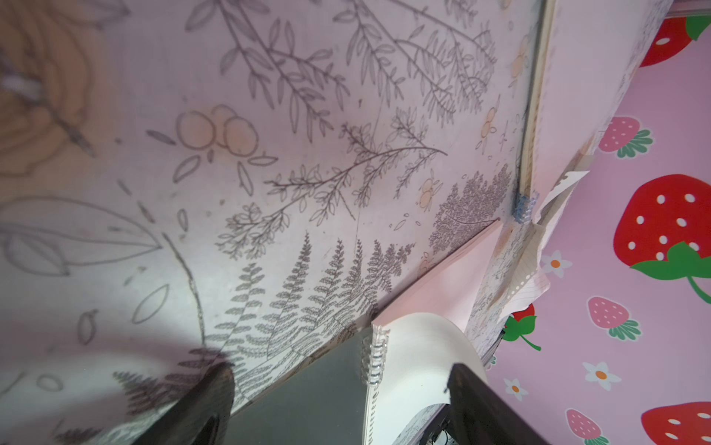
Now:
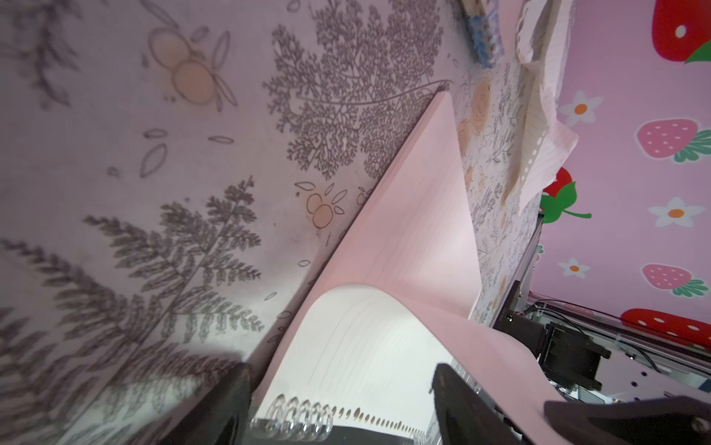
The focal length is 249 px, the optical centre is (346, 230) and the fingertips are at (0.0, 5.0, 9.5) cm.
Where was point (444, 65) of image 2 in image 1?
[498, 213]
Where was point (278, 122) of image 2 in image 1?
[434, 222]
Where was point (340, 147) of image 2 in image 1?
[445, 240]
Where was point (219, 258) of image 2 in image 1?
[387, 275]
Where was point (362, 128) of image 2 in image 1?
[456, 234]
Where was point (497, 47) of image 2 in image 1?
[529, 214]
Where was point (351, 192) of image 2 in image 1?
[433, 263]
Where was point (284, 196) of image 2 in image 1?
[417, 256]
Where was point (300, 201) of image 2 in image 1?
[420, 261]
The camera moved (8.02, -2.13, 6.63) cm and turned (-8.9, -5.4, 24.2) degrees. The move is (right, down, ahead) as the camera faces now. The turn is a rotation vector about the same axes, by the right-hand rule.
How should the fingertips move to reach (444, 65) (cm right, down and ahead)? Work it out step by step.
Same point in image 1: (498, 213)
Lens distortion: small
Without the rotation = (498, 213) rotated by (8.9, 5.4, -24.2) degrees = (508, 98)
Shift in x = 508 - 444 = 64 px
Pixels from centre = 508 - 346 = 162 px
Depth = (focal length * move right - pixels from centre * move ahead) / shift = (249 * 8.02 - 162 * 6.63) / 64 = (1996.98 - 1074.06) / 64 = 922.92 / 64 = 14.4 cm
Right of the camera: about 5.7 cm
Down from the camera: about -8.9 cm
From the fingertips = (right, down, depth) - fingertips = (5.7, -8.9, 14.4) - (0.0, 5.0, 9.5) = (5.7, -13.9, 4.9) cm
Is that point where the fingertips would close? no
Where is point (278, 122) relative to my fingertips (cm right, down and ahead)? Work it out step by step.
Same point in image 1: (434, 222)
Lens distortion: small
Without the rotation = (434, 222) rotated by (8.9, 5.4, -24.2) degrees = (443, 140)
Shift in x = 443 - 278 = 165 px
Pixels from centre = 443 - 346 = 97 px
Depth = (focal length * move right - pixels from centre * move ahead) / shift = (249 * 8.02 - 97 * 6.63) / 165 = (1996.98 - 643.11) / 165 = 1353.87 / 165 = 8.2 cm
Right of the camera: about -2.3 cm
Down from the camera: about -3.4 cm
From the fingertips = (right, down, depth) - fingertips = (-2.3, -3.4, 8.2) - (0.0, 5.0, 9.5) = (-2.3, -8.4, -1.3) cm
Is that point where the fingertips would close? no
